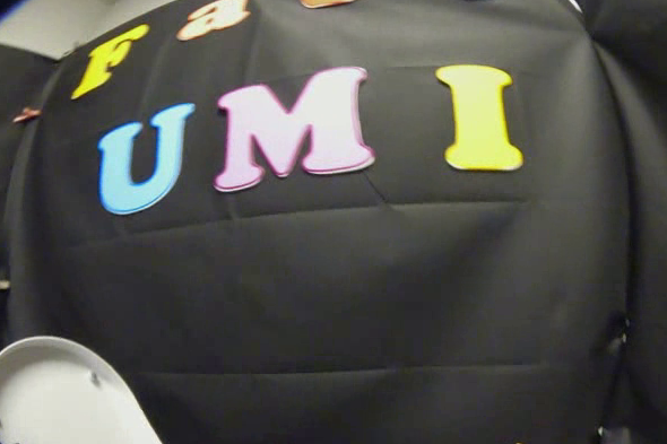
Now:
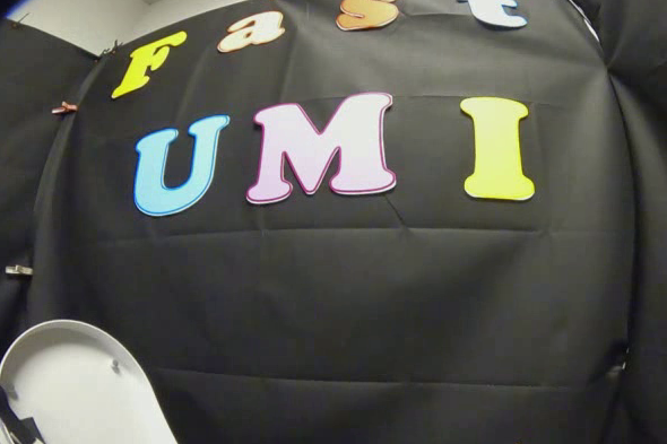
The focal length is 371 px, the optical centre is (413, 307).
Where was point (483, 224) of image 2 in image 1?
[469, 196]
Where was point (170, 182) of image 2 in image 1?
[136, 177]
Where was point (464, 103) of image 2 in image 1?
[440, 72]
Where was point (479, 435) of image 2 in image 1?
[480, 419]
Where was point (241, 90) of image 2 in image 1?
[204, 77]
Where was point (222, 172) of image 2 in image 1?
[188, 161]
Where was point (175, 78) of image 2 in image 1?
[136, 71]
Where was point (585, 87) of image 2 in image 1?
[568, 54]
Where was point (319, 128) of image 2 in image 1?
[288, 107]
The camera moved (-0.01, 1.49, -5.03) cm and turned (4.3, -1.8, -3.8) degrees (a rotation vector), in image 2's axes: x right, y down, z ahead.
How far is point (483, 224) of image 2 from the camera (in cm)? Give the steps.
Match in image 1: (469, 196)
Lens distortion: too large to triangulate
Depth by eye ≈ 84.2 cm
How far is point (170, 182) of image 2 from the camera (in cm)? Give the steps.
Match in image 1: (136, 177)
Lens distortion: too large to triangulate
Depth by eye ≈ 84.0 cm
